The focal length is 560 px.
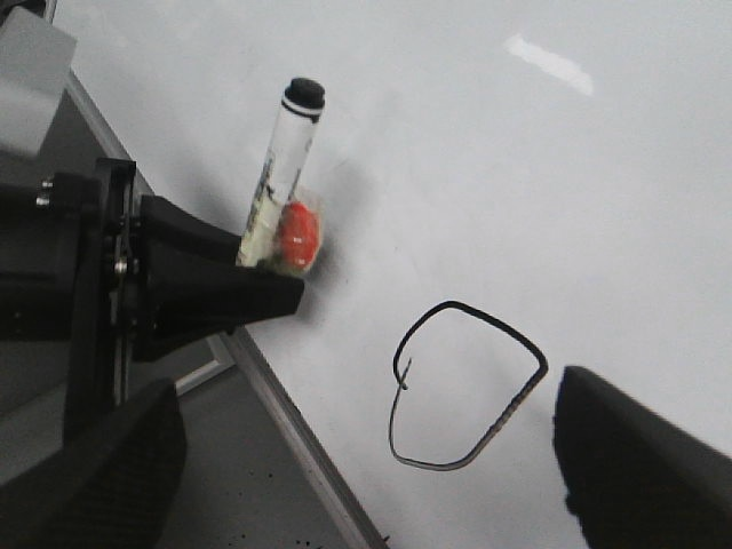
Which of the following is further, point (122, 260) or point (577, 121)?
point (122, 260)

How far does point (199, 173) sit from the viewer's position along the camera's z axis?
0.379 metres

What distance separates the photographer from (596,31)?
7.52 inches

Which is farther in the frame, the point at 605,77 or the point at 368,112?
the point at 368,112

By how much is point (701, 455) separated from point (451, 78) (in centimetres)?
18.5

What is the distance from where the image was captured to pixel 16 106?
0.166 m

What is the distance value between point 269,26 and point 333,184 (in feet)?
0.349

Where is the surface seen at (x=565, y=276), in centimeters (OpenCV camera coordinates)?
(7.0, 0.5, 20.0)

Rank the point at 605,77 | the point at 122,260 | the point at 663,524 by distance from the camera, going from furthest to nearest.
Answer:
the point at 122,260, the point at 605,77, the point at 663,524

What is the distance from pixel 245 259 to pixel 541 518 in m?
0.156

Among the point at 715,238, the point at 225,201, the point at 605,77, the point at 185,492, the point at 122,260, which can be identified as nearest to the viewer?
the point at 715,238

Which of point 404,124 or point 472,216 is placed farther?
point 404,124

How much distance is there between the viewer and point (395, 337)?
0.258 meters

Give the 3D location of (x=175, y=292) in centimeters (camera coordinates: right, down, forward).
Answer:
(-7.6, 1.2, 21.8)

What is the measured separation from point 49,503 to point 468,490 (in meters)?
0.191

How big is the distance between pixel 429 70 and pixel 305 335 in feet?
0.492

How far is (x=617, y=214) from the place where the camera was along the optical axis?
18.7 centimetres

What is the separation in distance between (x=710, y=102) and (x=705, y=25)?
0.076 ft

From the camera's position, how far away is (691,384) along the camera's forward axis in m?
0.174

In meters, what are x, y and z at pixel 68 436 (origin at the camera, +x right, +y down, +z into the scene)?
(-0.097, 0.056, 0.181)

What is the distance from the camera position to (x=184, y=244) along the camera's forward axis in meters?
0.240

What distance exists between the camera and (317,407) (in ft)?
0.978

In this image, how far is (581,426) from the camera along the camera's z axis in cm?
10.4
